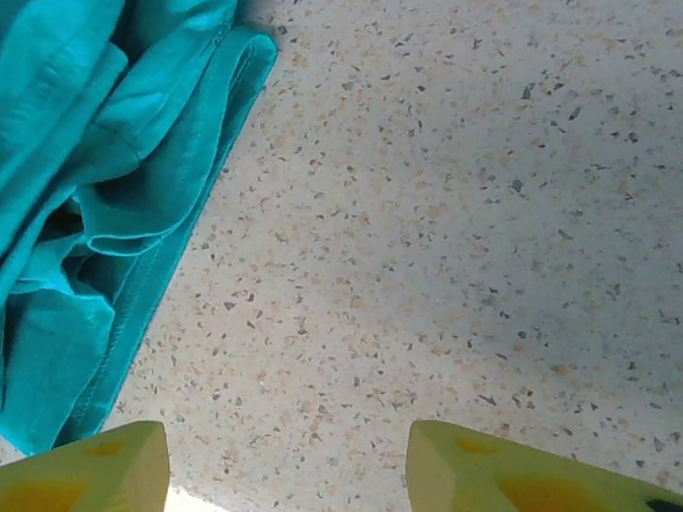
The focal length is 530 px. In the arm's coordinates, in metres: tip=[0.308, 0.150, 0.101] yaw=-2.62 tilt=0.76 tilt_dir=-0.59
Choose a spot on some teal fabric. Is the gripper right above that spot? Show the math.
Teal fabric: pixel (52, 102)
Spot straight below the gripper: (392, 407)
Gap right in the picture ≈ -0.099 m
Gap up in the picture ≈ 0.103 m
Picture right, in the arm's axes = (cos(yaw), sin(yaw)) = (cos(-2.62), sin(-2.62)) = (-0.867, -0.498)
Picture up, in the arm's axes = (-sin(yaw), cos(yaw)) = (0.498, -0.867)
Move = gap right · picture right + gap up · picture up = -0.099 · (-0.867, -0.498) + 0.103 · (0.498, -0.867) = (0.137, -0.040) m
New position = tip + move = (0.308, 0.150) + (0.137, -0.040) = (0.445, 0.110) m
Distance to move = √(0.137² + (-0.040)²) = 0.143 m
Lined up (within 0.02 m)? 0.143 ≥ 0.02, so no
